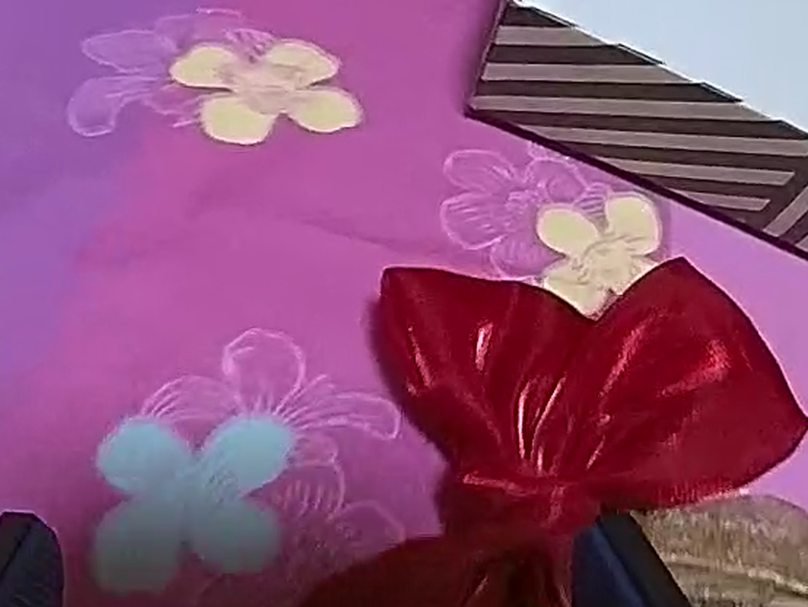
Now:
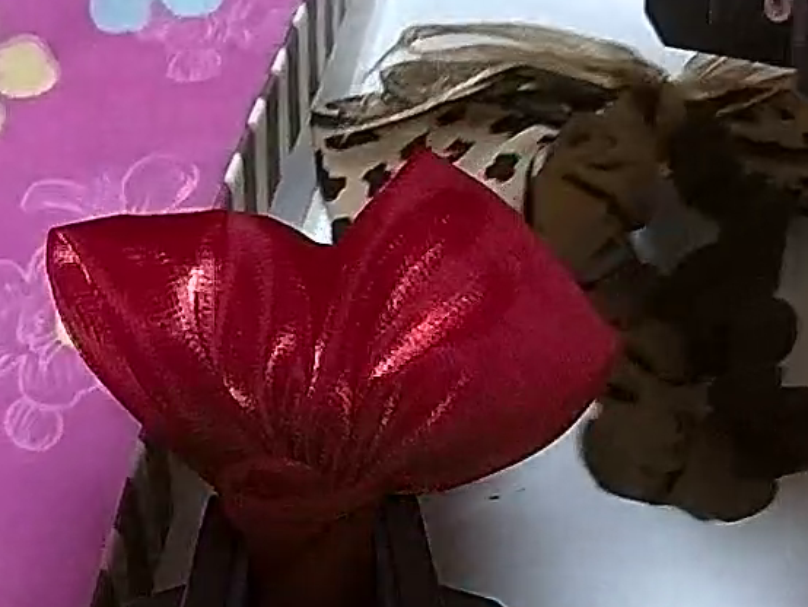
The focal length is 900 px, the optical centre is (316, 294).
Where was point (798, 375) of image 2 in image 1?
out of view
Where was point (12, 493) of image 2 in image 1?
out of view
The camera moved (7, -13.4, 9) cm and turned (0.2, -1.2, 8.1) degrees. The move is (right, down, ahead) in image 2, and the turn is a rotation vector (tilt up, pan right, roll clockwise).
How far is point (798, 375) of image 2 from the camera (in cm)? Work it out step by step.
Match in image 1: out of view, so can't triangulate
Estimated depth ≈ 16.8 cm
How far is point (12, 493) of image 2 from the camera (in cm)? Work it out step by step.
Match in image 1: out of view, so can't triangulate
Estimated depth ≈ 15.4 cm
